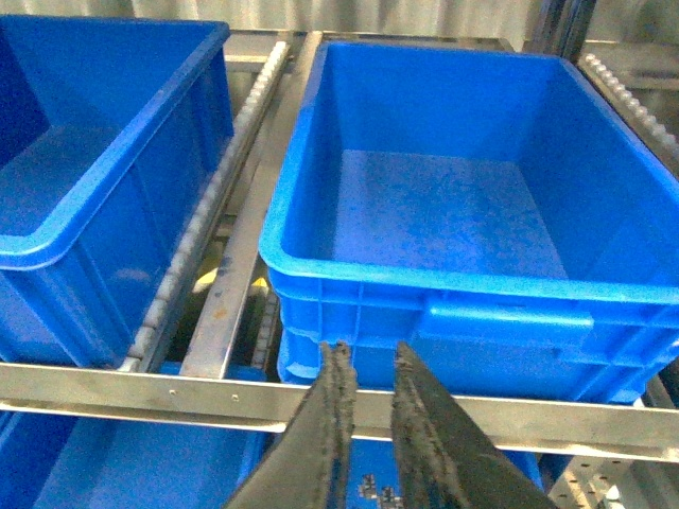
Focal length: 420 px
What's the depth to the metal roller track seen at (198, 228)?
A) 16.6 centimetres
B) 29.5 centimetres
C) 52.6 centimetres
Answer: C) 52.6 centimetres
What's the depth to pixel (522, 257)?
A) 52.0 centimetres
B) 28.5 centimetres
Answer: A) 52.0 centimetres
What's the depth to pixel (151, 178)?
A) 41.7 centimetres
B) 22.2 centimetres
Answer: A) 41.7 centimetres
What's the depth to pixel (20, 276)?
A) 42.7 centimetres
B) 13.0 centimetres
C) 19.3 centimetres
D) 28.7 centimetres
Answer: D) 28.7 centimetres
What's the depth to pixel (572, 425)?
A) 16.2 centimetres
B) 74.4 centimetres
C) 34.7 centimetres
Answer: C) 34.7 centimetres
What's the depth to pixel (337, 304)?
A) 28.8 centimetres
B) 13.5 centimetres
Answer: A) 28.8 centimetres
